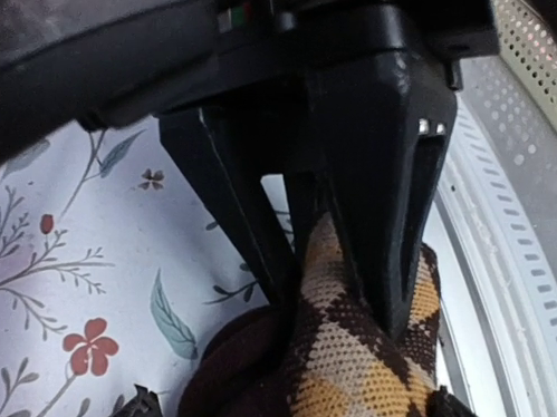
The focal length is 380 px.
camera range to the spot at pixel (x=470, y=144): 0.244m.
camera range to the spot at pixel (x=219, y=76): 0.082m.
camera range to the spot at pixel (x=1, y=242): 0.109m.
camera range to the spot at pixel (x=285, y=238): 0.106m.
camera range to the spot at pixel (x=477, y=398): 0.133m.
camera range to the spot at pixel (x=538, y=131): 0.324m.
